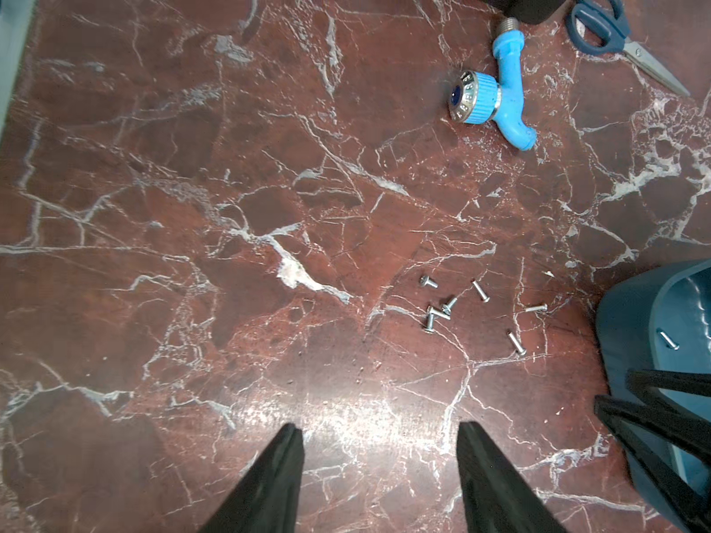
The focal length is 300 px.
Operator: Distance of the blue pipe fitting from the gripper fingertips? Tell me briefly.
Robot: approx 0.256 meters
